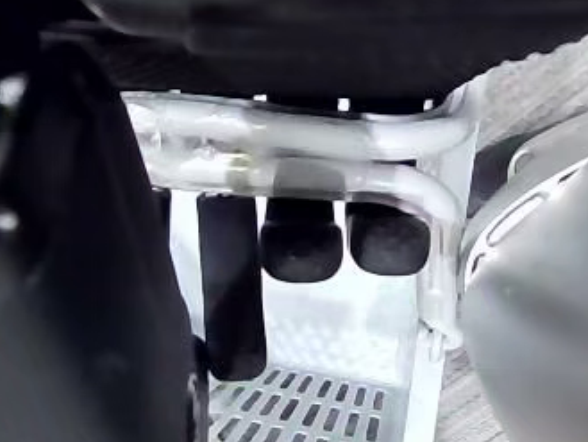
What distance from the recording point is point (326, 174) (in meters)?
0.092

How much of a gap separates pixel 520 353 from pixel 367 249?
2.72 inches

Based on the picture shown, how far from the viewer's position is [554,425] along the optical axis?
124mm

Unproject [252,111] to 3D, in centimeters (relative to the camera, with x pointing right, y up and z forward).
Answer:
(-0.6, 1.7, 8.4)

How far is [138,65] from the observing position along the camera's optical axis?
6.4cm

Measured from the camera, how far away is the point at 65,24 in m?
0.053

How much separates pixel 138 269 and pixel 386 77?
3.7cm

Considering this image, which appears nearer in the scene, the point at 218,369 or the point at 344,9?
the point at 344,9

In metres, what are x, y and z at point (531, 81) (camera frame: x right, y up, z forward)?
(0.265, 0.155, 0.581)

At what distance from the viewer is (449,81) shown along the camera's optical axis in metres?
0.067

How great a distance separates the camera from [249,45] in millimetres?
56

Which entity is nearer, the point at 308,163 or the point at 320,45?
the point at 320,45

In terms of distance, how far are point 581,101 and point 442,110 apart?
582mm

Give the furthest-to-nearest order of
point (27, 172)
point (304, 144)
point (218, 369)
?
point (218, 369) → point (304, 144) → point (27, 172)

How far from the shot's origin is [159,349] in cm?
6.8

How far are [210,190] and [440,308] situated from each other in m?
0.066

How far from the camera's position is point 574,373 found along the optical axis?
12.1 cm

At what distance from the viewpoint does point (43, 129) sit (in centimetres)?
4.8

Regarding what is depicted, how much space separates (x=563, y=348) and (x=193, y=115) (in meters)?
0.101

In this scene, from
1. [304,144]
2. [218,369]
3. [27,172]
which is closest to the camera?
[27,172]

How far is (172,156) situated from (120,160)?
0.106ft

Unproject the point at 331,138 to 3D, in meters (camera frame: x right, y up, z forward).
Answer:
(0.006, 0.013, 0.086)

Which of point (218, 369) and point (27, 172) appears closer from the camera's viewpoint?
point (27, 172)
